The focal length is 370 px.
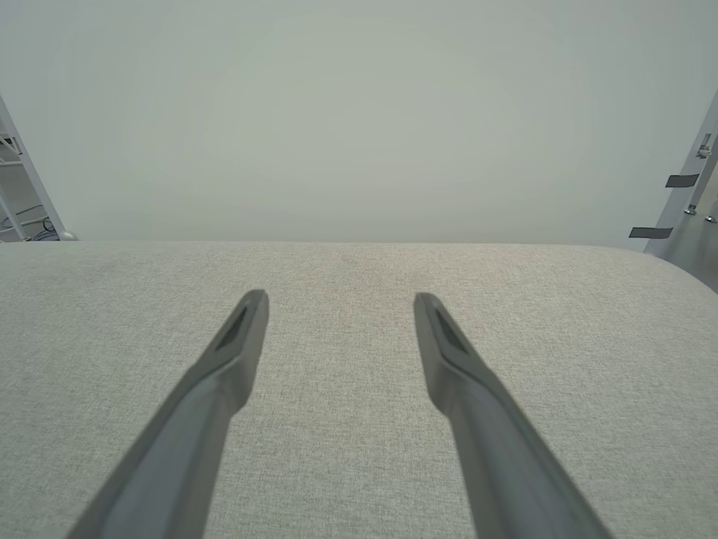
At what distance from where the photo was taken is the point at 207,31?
0.528m

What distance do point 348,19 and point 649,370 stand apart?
21.24 inches

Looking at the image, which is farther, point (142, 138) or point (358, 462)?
point (142, 138)

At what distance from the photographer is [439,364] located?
0.282ft

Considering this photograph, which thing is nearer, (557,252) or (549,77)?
(557,252)

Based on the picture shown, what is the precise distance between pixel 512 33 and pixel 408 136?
0.192 m

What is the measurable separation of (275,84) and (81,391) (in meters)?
0.498

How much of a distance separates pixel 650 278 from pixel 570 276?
0.092 metres

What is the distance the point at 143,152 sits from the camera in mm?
645

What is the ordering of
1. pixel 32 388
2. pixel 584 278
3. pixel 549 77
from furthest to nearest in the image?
pixel 549 77 > pixel 584 278 > pixel 32 388

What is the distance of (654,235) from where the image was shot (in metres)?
0.664

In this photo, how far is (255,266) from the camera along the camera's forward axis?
417 millimetres

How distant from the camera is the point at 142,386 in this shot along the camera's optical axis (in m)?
0.269

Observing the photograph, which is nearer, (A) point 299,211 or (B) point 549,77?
(B) point 549,77

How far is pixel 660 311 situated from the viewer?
0.366 metres

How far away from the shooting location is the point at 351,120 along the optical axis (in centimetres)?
59.1

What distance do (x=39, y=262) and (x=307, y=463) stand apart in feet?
1.482

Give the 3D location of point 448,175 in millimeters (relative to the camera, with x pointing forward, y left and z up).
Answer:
(630, -150, 158)

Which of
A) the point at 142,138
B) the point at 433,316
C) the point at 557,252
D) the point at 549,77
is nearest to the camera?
the point at 433,316

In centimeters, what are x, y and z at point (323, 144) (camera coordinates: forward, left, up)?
(61.4, 6.0, 21.1)

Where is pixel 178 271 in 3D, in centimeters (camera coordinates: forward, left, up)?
(40.6, 20.8, -0.3)

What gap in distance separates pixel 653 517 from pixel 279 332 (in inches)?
10.74

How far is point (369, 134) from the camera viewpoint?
0.601 m
